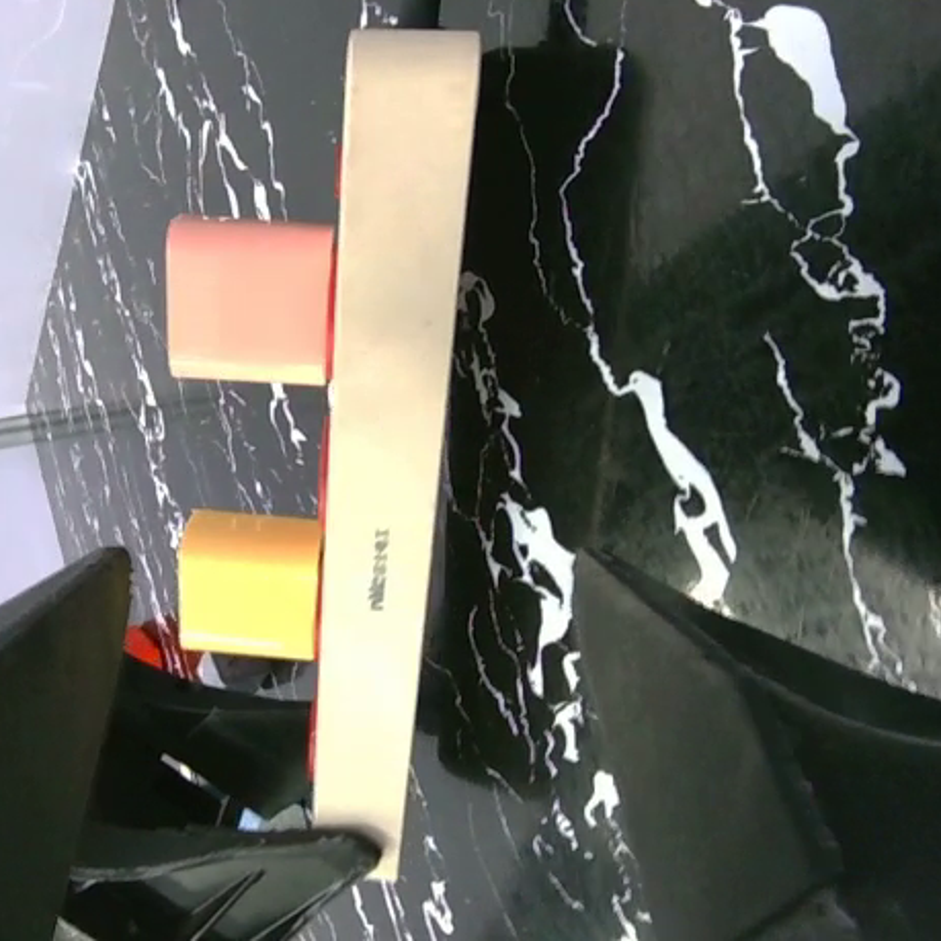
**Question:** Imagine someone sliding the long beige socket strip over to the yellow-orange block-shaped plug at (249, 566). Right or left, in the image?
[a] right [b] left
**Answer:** b

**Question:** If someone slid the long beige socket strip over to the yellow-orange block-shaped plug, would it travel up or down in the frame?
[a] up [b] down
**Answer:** b

